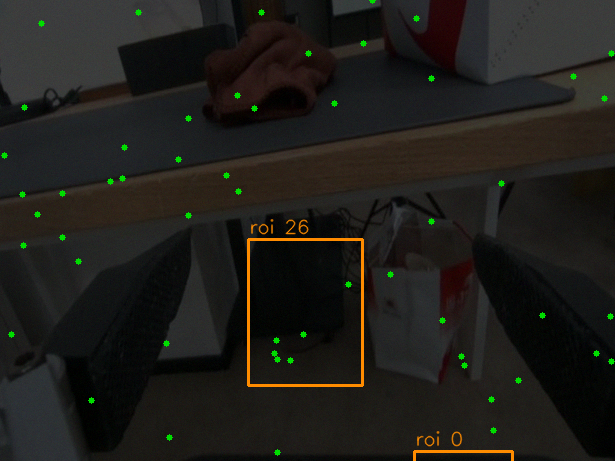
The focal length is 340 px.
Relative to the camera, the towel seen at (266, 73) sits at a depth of 11.7 inches.
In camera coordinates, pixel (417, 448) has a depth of 34.1 inches.
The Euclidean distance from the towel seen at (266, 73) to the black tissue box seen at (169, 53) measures 19.7 inches.
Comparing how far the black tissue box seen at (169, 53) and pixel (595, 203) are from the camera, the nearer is the black tissue box seen at (169, 53).
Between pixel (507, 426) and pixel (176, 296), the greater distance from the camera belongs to pixel (507, 426).
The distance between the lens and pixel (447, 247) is 41.6 inches.
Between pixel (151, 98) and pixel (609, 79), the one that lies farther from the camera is pixel (151, 98).
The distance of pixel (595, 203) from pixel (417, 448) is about 52.7 inches.
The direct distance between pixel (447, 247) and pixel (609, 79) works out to 34.7 inches.
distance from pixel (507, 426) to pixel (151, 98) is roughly 39.4 inches
